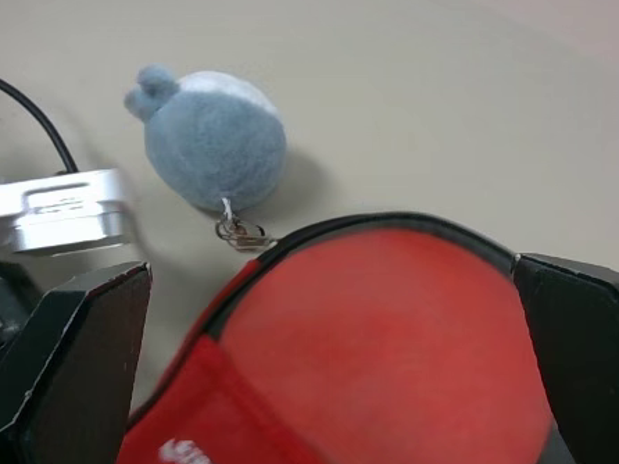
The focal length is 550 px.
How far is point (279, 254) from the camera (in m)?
0.28
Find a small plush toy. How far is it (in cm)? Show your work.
Location: (214, 134)
Edges: (144, 134), (285, 148)
Size in the image = √((285 − 144)² + (148 − 134)²) = 142 px
Actual size ≈ 7.3 cm
Distance from the camera = focal length × actual size ÷ size in the image = 550 × 7.3 ÷ 142 = 28.3 cm
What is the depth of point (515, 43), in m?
0.49
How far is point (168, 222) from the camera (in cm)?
30.6
